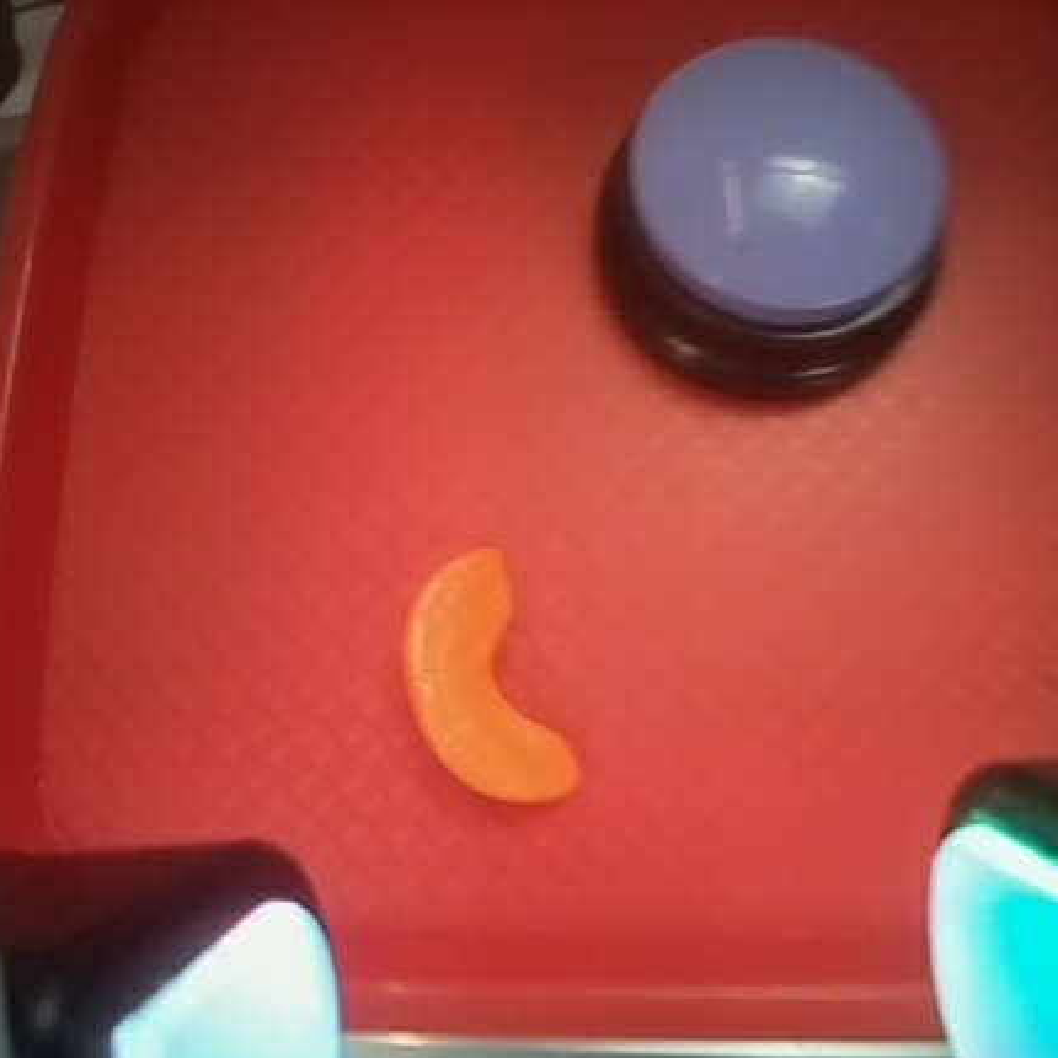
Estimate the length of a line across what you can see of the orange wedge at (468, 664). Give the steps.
Physical size ≈ 5.5 cm
Edges: (436, 574), (519, 803)
Apparent size = √((519 - 436)² + (803 - 574)²) = 244 px
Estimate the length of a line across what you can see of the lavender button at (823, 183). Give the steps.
Physical size ≈ 7.5 cm
Edges: (631, 183), (946, 183)
Apparent size = 946 - 631 = 315 px
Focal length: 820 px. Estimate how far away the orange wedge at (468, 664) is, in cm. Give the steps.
Depth = focal length × physical size / apparent size = 820 × 5.5 / 244 = 18.5 cm
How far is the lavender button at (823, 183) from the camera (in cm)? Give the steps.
Depth = focal length × physical size / apparent size = 820 × 7.5 / 315 = 19.5 cm
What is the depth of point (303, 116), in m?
0.214
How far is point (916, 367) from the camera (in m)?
0.210
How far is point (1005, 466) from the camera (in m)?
0.207
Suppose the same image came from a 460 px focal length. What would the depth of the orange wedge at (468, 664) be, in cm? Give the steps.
Depth = focal length × physical size / apparent size = 460 × 5.5 / 244 = 10.4 cm
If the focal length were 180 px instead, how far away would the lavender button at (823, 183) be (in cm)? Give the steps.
Depth = focal length × physical size / apparent size = 180 × 7.5 / 315 = 4.3 cm
